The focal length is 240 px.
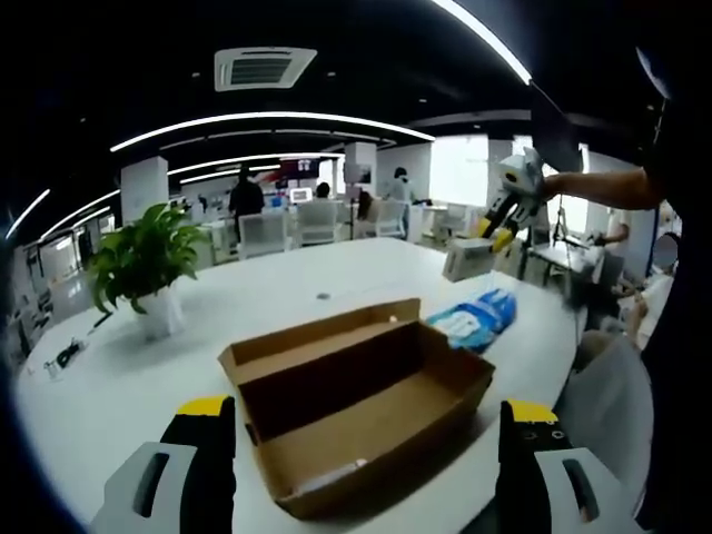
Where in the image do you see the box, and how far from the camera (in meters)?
(356, 401), 0.328 meters

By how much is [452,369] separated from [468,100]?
4.349 metres

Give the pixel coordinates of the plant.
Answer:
(145, 258)

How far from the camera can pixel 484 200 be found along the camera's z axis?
4178 millimetres

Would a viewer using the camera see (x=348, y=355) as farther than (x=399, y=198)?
No

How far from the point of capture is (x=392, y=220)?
3187mm

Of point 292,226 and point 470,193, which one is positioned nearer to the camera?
point 292,226

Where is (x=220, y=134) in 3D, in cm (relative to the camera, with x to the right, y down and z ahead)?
(-307.0, -327.0, 333.3)

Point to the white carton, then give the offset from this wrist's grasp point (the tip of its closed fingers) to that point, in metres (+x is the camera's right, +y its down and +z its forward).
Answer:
(467, 258), offset (0.156, -0.101, 0.215)

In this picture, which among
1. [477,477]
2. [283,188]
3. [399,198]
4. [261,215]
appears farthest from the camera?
[283,188]

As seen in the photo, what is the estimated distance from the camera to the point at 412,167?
5.266m

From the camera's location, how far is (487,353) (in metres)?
0.425

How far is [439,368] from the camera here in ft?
1.165

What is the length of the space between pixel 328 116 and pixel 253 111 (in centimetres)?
139.5

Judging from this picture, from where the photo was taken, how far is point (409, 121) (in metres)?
3.966

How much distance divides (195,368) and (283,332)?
210mm

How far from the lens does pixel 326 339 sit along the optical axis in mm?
451

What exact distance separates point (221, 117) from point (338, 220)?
9.036 ft

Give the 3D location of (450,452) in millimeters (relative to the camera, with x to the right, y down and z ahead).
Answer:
(106, 209, 240)

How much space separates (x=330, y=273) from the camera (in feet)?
2.759

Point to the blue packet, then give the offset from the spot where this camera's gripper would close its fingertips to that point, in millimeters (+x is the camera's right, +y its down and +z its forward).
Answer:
(476, 318), offset (240, 10, 351)
